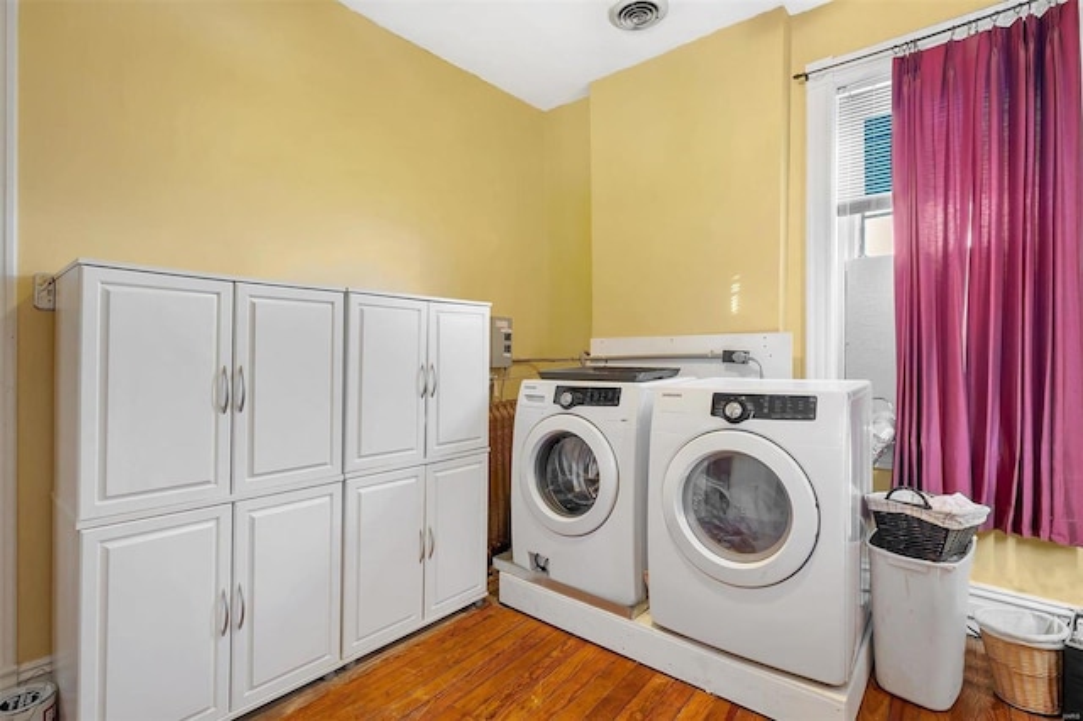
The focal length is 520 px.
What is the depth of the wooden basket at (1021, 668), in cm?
161.3
